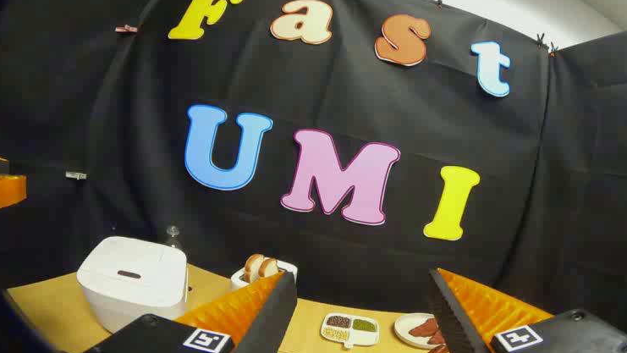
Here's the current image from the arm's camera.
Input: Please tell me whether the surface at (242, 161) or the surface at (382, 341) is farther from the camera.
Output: surface at (242, 161)
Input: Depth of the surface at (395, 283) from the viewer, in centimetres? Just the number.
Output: 90.2
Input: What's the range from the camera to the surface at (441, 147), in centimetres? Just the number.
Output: 88.3
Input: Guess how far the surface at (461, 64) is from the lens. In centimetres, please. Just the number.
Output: 87.3
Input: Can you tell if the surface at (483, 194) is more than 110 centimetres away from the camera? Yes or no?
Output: No.
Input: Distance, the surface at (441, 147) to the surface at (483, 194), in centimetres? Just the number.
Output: 26.8
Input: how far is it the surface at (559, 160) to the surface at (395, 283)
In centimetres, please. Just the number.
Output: 85.1
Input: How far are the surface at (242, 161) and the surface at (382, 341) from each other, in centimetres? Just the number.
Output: 78.7
